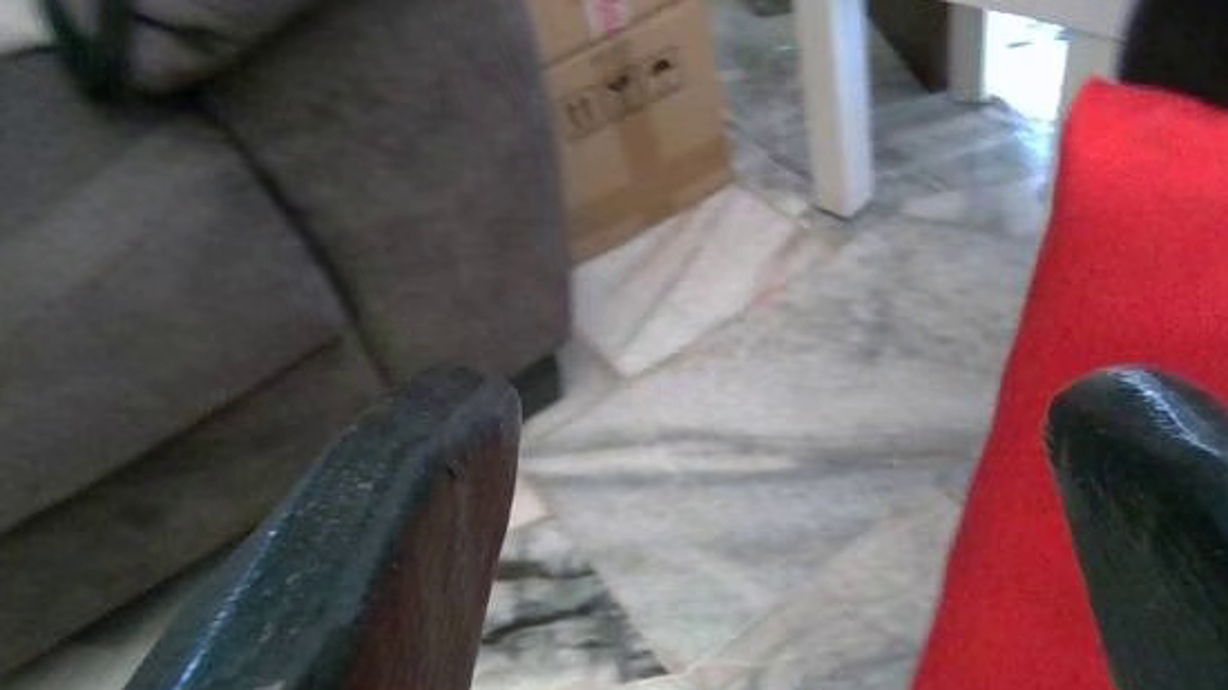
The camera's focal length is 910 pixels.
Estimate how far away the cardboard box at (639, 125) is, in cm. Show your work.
Physical span ~ 22.4 cm
Endpoints: (626, 30), (654, 222)
Span in pixels = sqrt((654 - 626)**2 + (222 - 30)**2) = 194 px
Depth = focal length * physical span / span in pixels = 910 * 22.4 / 194 = 105.1 cm
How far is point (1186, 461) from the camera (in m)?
0.076
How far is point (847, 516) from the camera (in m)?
0.776
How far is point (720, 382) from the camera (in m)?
0.895
